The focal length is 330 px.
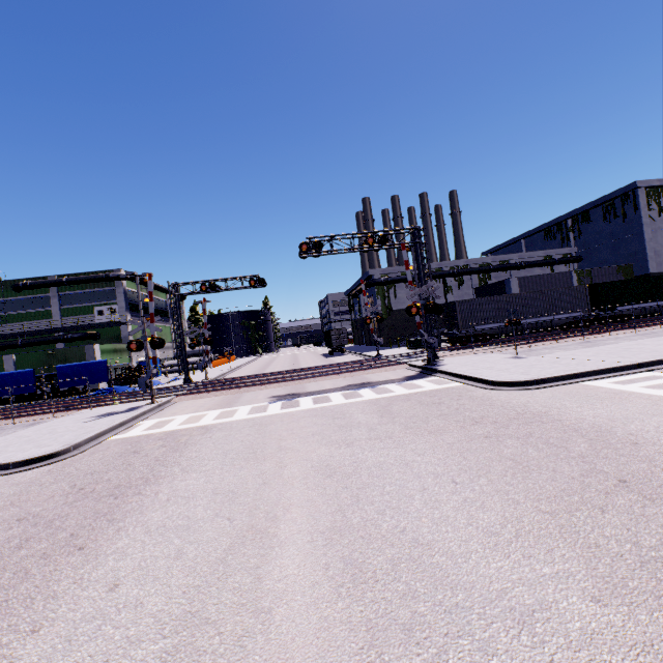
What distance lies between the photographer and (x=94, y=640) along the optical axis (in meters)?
3.47

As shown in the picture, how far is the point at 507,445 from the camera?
7113mm

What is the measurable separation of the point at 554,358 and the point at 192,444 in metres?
16.5

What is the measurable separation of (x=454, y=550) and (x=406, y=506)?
47.4 inches

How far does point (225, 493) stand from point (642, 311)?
38483 millimetres

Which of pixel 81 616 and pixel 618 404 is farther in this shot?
pixel 618 404

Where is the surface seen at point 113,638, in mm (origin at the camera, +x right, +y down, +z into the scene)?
(-2278, 3209, 3463)

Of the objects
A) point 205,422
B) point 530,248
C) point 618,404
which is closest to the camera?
point 618,404

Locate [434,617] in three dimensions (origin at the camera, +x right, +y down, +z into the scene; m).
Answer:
(1.00, 2.78, 3.21)

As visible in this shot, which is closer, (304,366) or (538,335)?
(538,335)

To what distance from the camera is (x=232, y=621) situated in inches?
137

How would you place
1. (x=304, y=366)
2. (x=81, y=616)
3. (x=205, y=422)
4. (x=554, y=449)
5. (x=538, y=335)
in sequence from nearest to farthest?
(x=81, y=616) < (x=554, y=449) < (x=205, y=422) < (x=538, y=335) < (x=304, y=366)

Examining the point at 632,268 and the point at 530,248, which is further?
the point at 530,248

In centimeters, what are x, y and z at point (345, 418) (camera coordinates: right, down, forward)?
(47, 293, 1123)

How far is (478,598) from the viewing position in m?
3.37

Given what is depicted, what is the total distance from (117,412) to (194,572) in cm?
1611

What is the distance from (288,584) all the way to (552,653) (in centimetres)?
263

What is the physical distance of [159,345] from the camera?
62.6ft

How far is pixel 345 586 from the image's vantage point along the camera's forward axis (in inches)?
148

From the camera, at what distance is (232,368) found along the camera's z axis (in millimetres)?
42312

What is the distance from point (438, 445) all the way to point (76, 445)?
475 inches

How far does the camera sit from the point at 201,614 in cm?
362

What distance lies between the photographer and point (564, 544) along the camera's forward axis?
397cm
